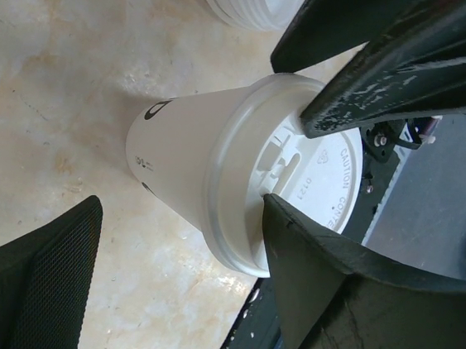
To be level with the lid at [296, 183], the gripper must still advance 0.5 cm.
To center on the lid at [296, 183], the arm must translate right.
